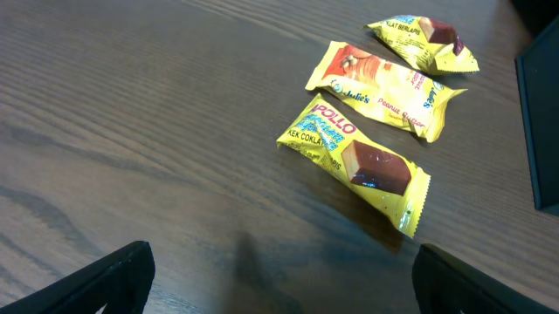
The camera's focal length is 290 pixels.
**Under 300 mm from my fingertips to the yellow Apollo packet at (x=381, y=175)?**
Yes

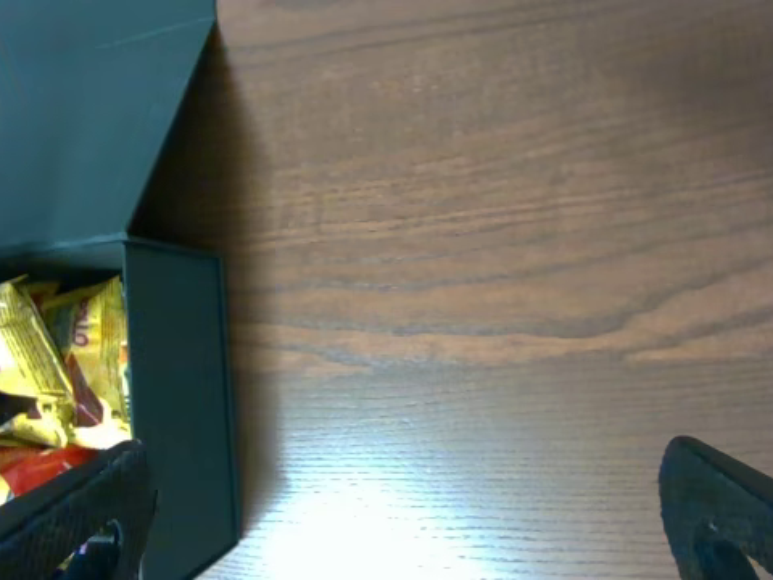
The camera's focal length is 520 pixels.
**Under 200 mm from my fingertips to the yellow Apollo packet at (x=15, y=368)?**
No

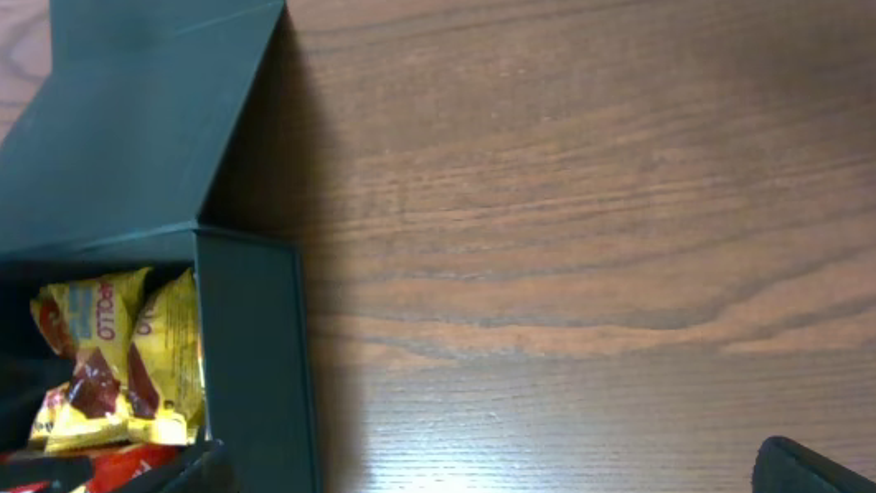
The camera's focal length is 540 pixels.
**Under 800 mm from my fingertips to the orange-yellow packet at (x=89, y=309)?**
Yes

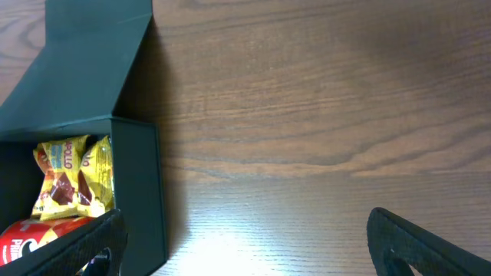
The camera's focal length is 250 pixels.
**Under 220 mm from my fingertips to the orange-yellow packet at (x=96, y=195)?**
No

